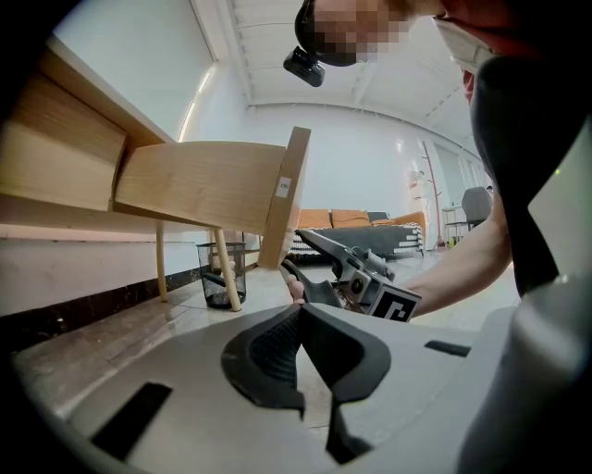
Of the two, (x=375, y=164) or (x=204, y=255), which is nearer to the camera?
(x=204, y=255)

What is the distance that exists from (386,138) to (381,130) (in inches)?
6.66

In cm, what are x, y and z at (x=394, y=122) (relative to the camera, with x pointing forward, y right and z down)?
(205.7, 208.6, -234.5)

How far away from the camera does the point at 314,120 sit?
73.80 inches

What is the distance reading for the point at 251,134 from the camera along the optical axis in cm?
177.3

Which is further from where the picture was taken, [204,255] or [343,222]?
[343,222]

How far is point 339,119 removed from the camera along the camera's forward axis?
1921 millimetres

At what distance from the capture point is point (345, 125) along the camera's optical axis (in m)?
1.937

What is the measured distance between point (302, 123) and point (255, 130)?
0.744 metres

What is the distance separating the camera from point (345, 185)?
1977mm

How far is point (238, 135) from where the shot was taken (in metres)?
1.750

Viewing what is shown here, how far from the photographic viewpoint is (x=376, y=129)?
2008 millimetres

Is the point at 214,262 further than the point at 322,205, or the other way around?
the point at 322,205

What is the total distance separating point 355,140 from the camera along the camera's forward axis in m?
1.968

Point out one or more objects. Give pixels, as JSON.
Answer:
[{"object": "wire waste basket", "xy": [219, 273]}]

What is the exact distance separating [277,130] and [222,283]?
2211mm

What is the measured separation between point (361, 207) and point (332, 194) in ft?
1.686

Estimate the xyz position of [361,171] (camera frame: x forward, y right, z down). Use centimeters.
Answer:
(200.1, 106.8, -101.3)
